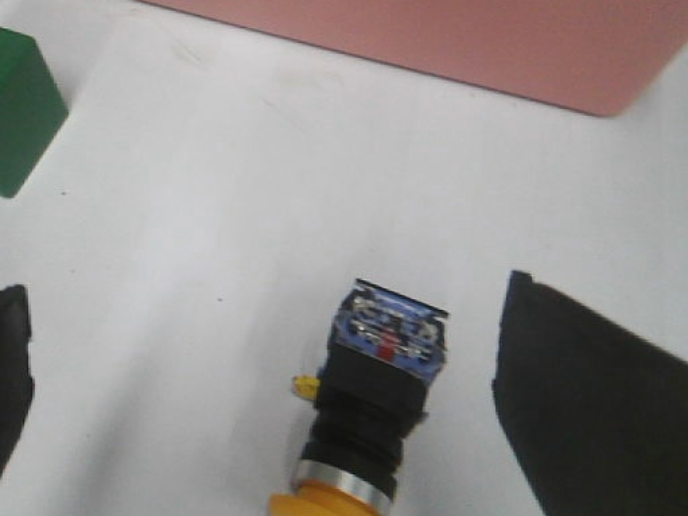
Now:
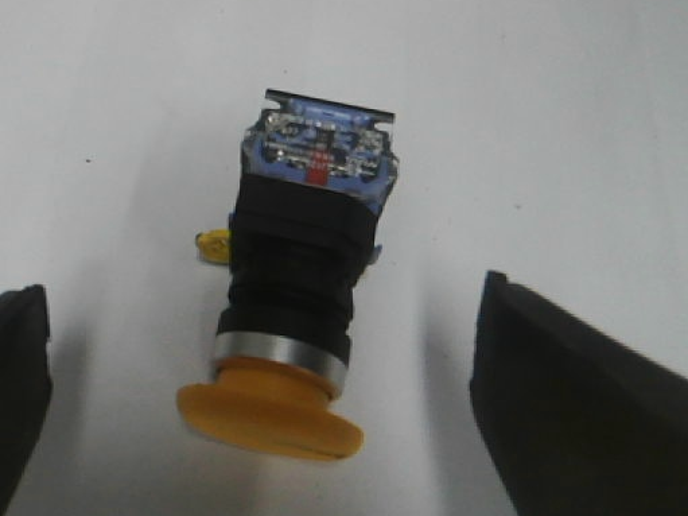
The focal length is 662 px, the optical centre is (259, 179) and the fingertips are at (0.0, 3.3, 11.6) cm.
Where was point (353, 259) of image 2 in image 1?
[405, 420]
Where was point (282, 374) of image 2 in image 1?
[344, 500]
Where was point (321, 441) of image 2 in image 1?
out of view
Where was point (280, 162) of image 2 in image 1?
[360, 336]
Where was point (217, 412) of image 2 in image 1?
out of view
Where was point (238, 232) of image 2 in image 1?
[325, 385]
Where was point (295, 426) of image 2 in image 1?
out of view
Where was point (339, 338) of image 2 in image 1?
[389, 480]
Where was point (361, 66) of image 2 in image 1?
[430, 257]
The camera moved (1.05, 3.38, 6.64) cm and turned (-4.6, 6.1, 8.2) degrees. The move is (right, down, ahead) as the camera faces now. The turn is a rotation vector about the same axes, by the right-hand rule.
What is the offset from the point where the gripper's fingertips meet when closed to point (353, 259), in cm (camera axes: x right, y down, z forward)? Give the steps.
In image 1: (405, 420)
Lens distortion: small
Without the rotation = (405, 420) rotated by (4.6, -6.1, -8.2) degrees = (358, 340)
Disparity in y = 340 - 259 = 81 px
Pixels from centre = 340 - 179 = 161 px
Depth = (focal length · move down - pixels from centre · move ahead) / disparity = (662 · 3.38 - 161 · 6.64) / 81 = (2237.56 - 1069.04) / 81 = 1168.52 / 81 = 14.4 cm
Right of the camera = (x - centre x) · depth / focal length = (353 - 259) · 14.4 / 662 = 2.0 cm
Down from the camera = (y - centre y) · depth / focal length = (259 - 179) · 14.4 / 662 = 1.7 cm
Offset = (right, down, depth) - fingertips = (2.0, 1.7, 14.4) - (0.0, 3.3, 11.6) = (2.0, -1.6, 2.8) cm
Between the fingers? no
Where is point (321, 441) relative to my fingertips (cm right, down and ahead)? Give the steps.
In image 1: out of view, so can't triangulate
Depth ≈ 13.3 cm
Right of the camera = (x - centre x) · depth / focal length = (321 - 259) · 13.3 / 662 = 1.2 cm
Down from the camera = (y - centre y) · depth / focal length = (441 - 179) · 13.3 / 662 = 5.3 cm
Offset = (right, down, depth) - fingertips = (1.2, 5.3, 13.3) - (0.0, 3.3, 11.6) = (1.2, 2.0, 1.7) cm
Between the fingers? no
